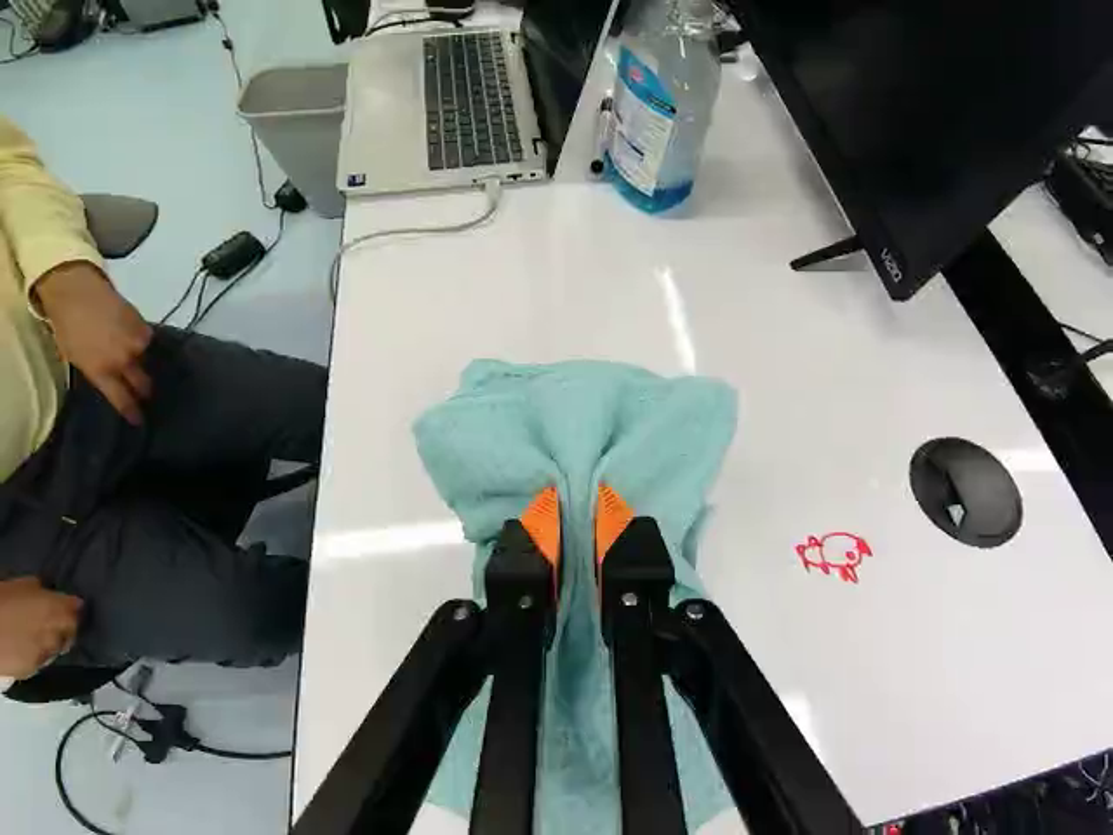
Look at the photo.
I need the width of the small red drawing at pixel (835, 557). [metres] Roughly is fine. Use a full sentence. For the small red drawing at pixel (835, 557), the width is 0.03 metres.
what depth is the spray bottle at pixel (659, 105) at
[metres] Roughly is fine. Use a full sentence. The estimated depth of the spray bottle at pixel (659, 105) from the camera is 0.35 metres.
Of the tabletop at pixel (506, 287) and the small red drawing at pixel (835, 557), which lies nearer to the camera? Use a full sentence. Comparing the tabletop at pixel (506, 287) with the small red drawing at pixel (835, 557), the nearer to the camera is the small red drawing.
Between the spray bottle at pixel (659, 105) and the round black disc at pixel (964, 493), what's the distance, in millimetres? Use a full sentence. A string stretched from the spray bottle at pixel (659, 105) to the round black disc at pixel (964, 493) would measure 404 millimetres.
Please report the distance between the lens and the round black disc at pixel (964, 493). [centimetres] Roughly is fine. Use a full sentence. The distance between the lens and the round black disc at pixel (964, 493) is 32 centimetres.
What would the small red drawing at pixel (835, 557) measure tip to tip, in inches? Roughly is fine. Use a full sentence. In the real world, the longest dimension of the small red drawing at pixel (835, 557) is about 2 inches.
